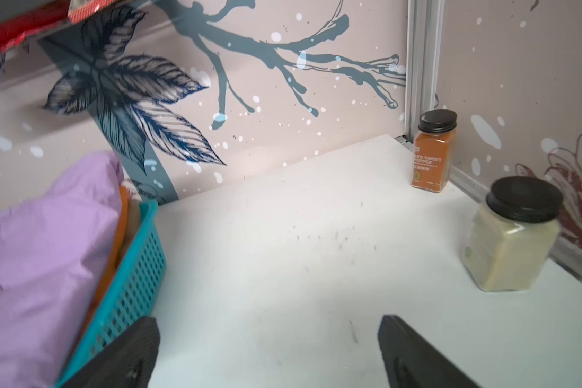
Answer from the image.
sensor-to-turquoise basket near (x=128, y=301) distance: 0.268 m
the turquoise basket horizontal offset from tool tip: 0.159 m left
